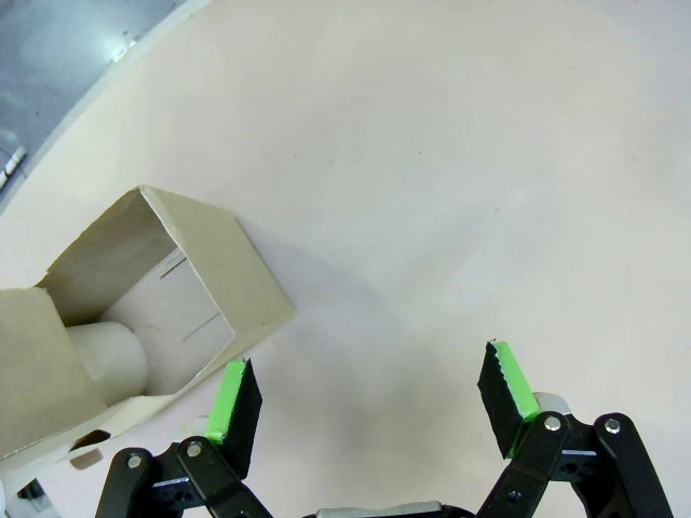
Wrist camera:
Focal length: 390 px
> So is the table at pixel [432, 162] further from the camera than 51 cm, would you say?
No
> The spot at pixel [567, 472] — depth (centimetres)?
The spot at pixel [567, 472] is at a depth of 8.2 cm.
> Estimate the distance from the camera to the spot at pixel [96, 134]. (Unit: centimetres)
The spot at pixel [96, 134] appears at a camera distance of 28.1 cm.
> What's the depth of the spot at pixel [489, 193] in this frame (centimetres)?
Looking through the camera, the spot at pixel [489, 193] is about 23.0 cm away.
> Estimate depth: the spot at pixel [220, 91]. (Unit: centimetres)
The depth of the spot at pixel [220, 91] is 26.3 cm.
> Could you tell me how far apart the table at pixel [432, 162] and the spot at pixel [220, 91] really are (centimetres)?
The actual distance between the table at pixel [432, 162] and the spot at pixel [220, 91] is close to 16.4 cm.
